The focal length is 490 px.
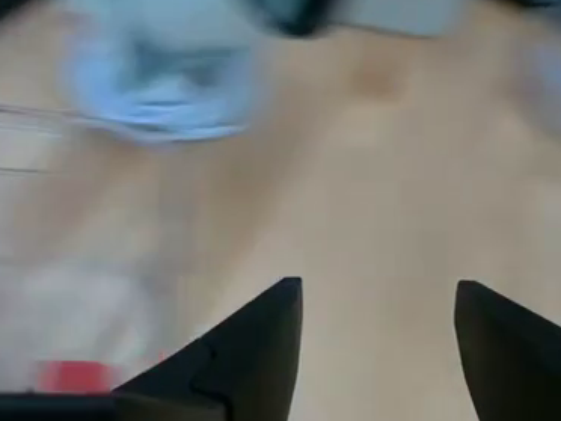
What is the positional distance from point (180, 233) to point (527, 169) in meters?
0.30

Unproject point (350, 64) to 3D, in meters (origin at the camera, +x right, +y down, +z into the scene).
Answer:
(0.065, -0.134, 0.443)

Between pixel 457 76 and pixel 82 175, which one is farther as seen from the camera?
pixel 457 76

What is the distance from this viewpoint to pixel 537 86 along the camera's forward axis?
489 mm

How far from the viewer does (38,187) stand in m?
0.31

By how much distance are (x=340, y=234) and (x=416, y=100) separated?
0.17 m

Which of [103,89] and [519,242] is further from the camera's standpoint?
[519,242]

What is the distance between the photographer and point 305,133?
381 mm

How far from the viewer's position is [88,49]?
333 millimetres

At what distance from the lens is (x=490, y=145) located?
41.9 centimetres

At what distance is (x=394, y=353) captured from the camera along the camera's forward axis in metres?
0.29

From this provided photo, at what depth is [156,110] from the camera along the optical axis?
0.33 m

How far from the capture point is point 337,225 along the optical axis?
0.34 meters

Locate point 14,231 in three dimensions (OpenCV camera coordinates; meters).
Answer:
(-0.149, 0.012, 0.291)

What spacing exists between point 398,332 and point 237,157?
16.4 cm

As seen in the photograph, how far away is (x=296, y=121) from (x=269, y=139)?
3.1 cm

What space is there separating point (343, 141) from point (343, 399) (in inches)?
7.80

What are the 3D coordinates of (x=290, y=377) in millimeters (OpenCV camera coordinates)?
(2, 32, 93)

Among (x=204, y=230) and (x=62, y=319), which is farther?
(x=204, y=230)

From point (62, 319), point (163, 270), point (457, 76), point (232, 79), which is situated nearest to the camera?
point (62, 319)

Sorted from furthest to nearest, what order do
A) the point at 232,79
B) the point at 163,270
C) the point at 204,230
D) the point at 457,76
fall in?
1. the point at 457,76
2. the point at 232,79
3. the point at 204,230
4. the point at 163,270

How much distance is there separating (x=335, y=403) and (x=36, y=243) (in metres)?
0.19

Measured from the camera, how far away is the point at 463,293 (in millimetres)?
99
